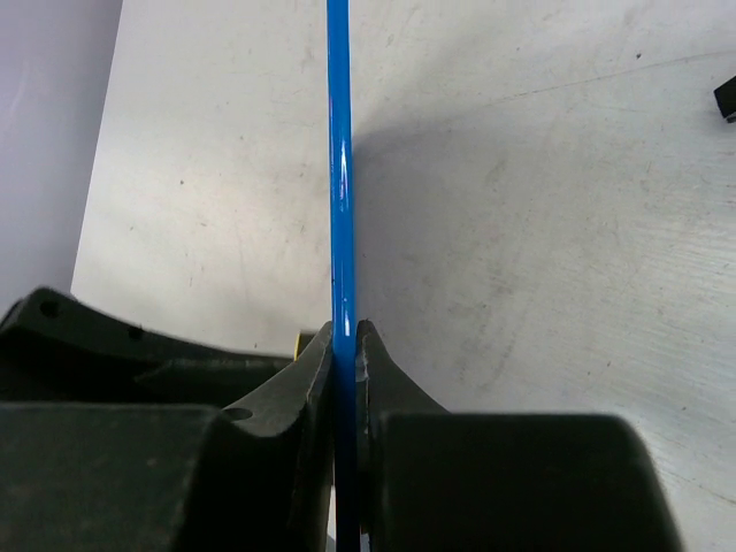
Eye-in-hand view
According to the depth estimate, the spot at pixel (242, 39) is 42.5 centimeters from the camera.
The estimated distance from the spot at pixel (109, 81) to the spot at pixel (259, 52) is 33.8 centimeters.
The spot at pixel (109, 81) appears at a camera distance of 61.5 centimeters.
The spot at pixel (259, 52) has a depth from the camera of 40.7 centimeters.
